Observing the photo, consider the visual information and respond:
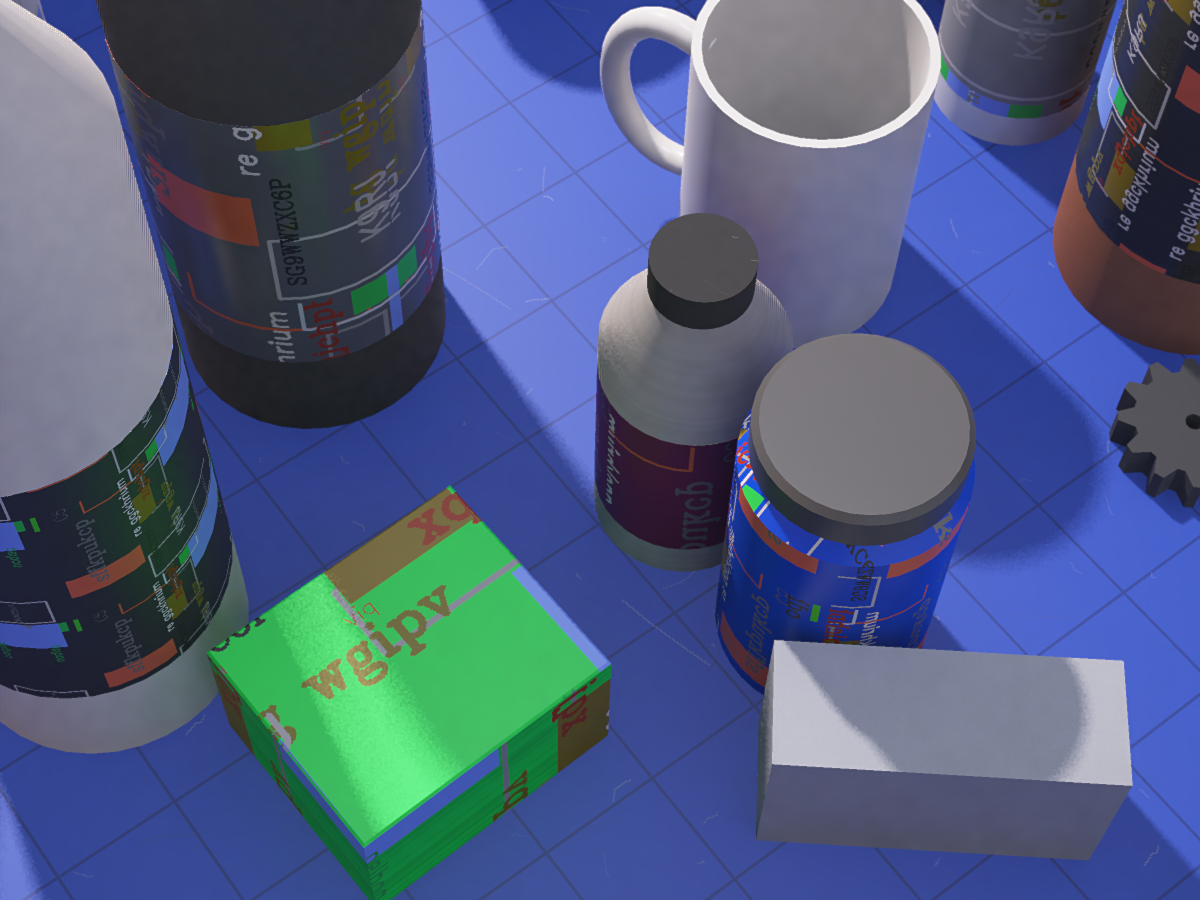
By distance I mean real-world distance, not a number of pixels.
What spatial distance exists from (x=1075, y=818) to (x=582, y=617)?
0.16 metres

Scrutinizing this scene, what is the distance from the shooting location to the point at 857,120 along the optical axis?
734 mm

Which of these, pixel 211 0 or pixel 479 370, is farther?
pixel 479 370

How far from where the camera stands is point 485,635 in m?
0.62

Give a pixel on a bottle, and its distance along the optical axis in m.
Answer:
(681, 390), 0.609 m

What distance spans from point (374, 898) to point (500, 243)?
24.2cm

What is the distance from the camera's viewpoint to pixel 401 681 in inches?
24.13

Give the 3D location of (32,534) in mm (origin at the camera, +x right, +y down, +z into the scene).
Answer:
(-141, 21, 541)

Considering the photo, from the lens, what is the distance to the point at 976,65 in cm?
75.5

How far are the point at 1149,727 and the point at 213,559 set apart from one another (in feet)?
0.94

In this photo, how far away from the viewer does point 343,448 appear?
71.2cm

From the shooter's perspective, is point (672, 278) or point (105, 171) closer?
point (105, 171)

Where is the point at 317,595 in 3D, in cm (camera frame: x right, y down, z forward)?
(-8.1, 4.2, 62.6)

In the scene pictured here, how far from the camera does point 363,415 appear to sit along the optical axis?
717mm

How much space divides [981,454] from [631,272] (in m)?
0.14

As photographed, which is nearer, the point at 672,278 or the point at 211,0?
the point at 211,0

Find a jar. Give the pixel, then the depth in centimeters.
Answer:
(843, 501), 56.6 centimeters

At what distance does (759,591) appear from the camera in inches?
24.20

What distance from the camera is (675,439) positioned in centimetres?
62.3
